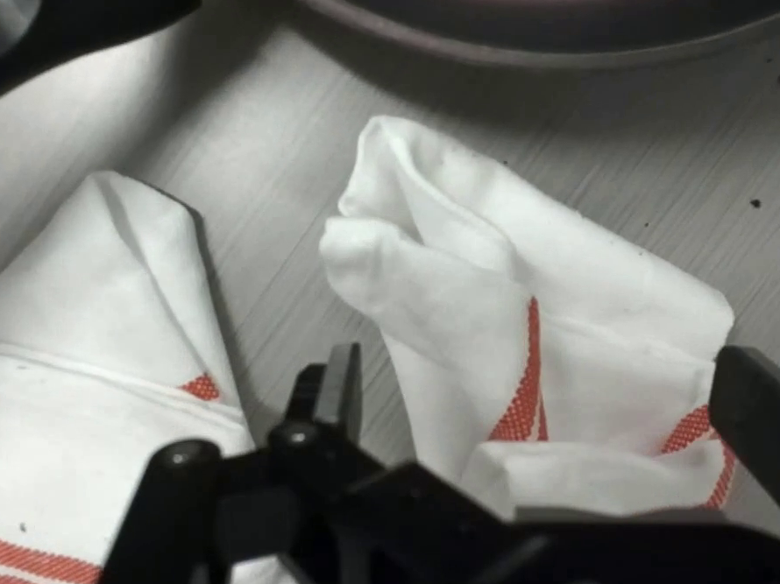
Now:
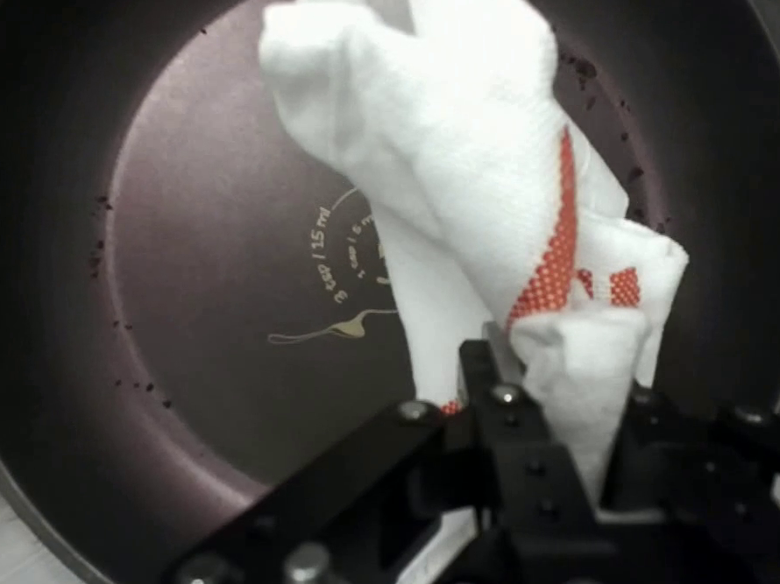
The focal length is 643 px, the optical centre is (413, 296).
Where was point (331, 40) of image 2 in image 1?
moved
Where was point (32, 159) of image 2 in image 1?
out of view
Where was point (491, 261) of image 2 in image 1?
moved
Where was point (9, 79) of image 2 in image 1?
out of view
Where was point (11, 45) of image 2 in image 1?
out of view
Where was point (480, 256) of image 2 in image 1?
moved
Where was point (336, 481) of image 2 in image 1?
on the gripper
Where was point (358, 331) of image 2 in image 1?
out of view
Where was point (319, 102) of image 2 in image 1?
moved
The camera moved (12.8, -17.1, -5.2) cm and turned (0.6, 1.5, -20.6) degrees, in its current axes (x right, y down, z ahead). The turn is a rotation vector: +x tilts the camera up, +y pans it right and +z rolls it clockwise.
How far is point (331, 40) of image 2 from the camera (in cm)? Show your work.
In image 1: it moved, so can't triangulate
Depth ≈ 13.8 cm
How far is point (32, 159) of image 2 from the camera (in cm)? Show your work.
In image 1: out of view, so can't triangulate
Depth ≈ 24.9 cm
